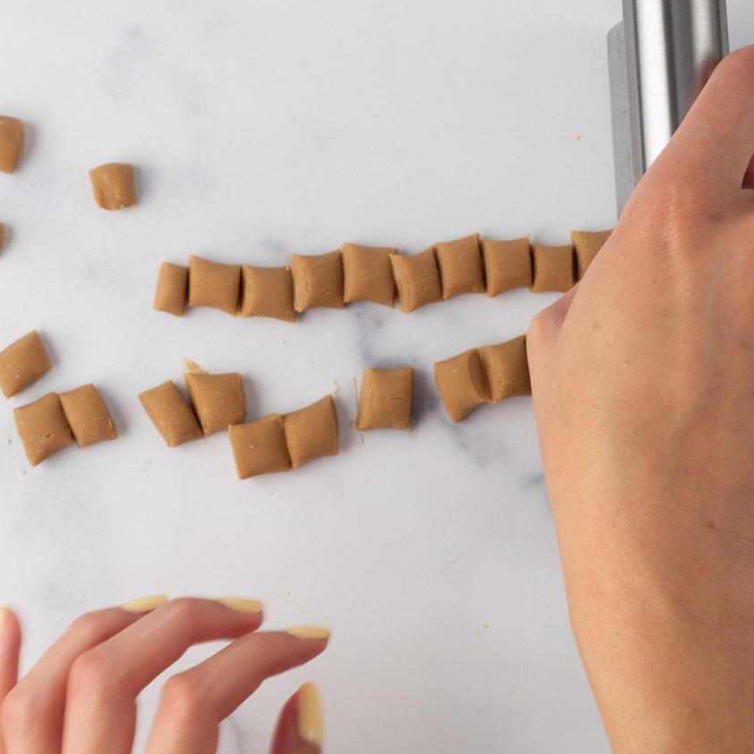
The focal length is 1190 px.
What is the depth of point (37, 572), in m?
0.327
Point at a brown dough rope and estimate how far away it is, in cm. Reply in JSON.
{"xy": [517, 268], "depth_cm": 32.5}
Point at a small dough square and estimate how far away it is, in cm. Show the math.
Location: (461, 384)
Endpoints: (456, 423), (466, 350)
Span in the image = √((466 − 456)² + (423 − 350)²) = 74 px
Physical span ≈ 2.0 cm
Depth = focal length × physical span / span in the image = 1190 × 2.0 / 74 = 32.2 cm
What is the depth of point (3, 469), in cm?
32.9
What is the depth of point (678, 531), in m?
0.230
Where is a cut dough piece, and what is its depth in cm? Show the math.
Location: (42, 428)
Endpoints: (42, 395), (42, 461)
Span in the image = 461 − 395 = 66 px
Physical span ≈ 1.8 cm
Depth = focal length × physical span / span in the image = 1190 × 1.8 / 66 = 32.5 cm
